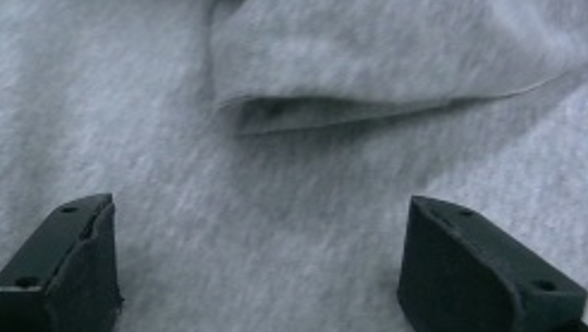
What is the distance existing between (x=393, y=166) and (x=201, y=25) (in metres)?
0.06

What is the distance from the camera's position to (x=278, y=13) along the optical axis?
10.4 centimetres

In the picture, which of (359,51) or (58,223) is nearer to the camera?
(58,223)

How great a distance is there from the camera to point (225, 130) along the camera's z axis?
112mm

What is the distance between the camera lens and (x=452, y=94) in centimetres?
11.9

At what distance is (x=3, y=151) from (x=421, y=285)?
3.23 inches

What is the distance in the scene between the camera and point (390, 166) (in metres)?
0.11

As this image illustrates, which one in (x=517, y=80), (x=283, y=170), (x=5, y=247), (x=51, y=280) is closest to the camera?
(x=51, y=280)

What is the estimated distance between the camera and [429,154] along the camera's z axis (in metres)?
0.12

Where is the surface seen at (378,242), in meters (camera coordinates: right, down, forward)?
(0.016, 0.015, 0.104)

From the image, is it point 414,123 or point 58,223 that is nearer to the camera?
point 58,223

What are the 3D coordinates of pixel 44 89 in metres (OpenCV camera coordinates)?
(-0.056, -0.017, 0.110)

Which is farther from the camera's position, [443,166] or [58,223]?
[443,166]

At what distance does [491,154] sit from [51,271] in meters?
0.10

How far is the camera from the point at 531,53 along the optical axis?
0.13 metres

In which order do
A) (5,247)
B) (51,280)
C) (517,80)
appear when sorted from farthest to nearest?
(517,80)
(5,247)
(51,280)

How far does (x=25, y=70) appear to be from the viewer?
0.11m

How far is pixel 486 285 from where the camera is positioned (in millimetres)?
75

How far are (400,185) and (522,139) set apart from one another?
0.03m

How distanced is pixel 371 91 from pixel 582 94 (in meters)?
0.06

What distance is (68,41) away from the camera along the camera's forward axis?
122 millimetres

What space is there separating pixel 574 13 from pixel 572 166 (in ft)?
0.14

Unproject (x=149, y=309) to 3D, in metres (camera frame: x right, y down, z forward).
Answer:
(-0.026, 0.026, 0.090)
